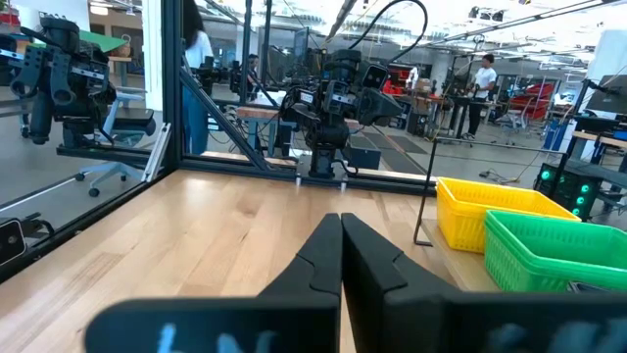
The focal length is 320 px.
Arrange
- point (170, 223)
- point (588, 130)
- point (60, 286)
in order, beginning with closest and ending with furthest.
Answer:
1. point (60, 286)
2. point (170, 223)
3. point (588, 130)

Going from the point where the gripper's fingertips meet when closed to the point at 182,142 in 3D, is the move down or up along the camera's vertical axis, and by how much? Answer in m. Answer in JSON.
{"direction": "up", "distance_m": 0.101}

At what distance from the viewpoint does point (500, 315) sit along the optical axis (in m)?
0.033

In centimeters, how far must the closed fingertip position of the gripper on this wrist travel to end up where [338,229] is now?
2.1

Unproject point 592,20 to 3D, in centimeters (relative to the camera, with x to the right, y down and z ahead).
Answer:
(418.6, -231.8, 464.2)

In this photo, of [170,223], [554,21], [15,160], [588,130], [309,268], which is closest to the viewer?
[309,268]

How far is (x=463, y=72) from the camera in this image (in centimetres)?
503.1

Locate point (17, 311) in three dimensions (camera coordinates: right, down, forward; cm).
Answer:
(-29.5, 13.6, 31.3)

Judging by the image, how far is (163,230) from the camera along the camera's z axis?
19.11 inches

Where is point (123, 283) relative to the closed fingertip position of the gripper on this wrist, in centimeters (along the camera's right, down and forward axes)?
(-22.9, 10.7, 25.4)

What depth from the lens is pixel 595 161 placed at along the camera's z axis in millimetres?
3385

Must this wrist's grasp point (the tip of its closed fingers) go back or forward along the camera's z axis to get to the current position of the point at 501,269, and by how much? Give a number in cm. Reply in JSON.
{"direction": "forward", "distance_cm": 25.0}

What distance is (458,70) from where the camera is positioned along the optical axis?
16.561 ft

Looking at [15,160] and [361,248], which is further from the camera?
[15,160]

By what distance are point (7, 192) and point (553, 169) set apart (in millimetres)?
4999

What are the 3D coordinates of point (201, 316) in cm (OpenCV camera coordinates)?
(-1.2, 1.5, 3.3)

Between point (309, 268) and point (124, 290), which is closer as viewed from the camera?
point (309, 268)

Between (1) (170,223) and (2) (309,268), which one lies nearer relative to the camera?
(2) (309,268)

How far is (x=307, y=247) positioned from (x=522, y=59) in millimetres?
6253

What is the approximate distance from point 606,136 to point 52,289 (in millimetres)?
4388

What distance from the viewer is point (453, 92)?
5.121 m

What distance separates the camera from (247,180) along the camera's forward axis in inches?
29.07

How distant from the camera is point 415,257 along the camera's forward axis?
49.3 centimetres

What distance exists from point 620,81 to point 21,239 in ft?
17.191

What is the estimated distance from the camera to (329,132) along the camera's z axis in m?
0.751

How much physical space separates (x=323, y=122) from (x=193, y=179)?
0.329 meters

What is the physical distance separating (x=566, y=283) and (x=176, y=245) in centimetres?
46.0
